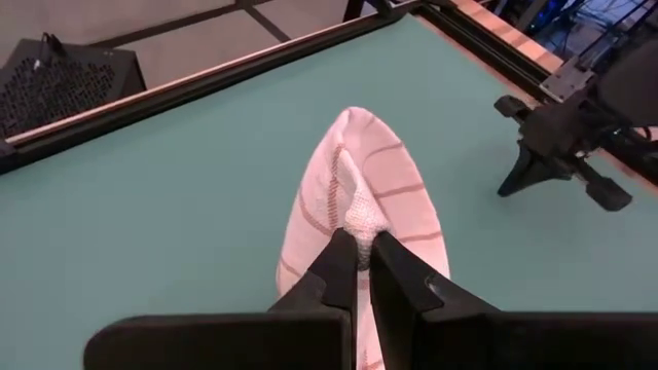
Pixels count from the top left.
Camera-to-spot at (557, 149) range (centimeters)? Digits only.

35.9

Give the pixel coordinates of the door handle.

no door handle in view

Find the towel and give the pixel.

(361, 228)

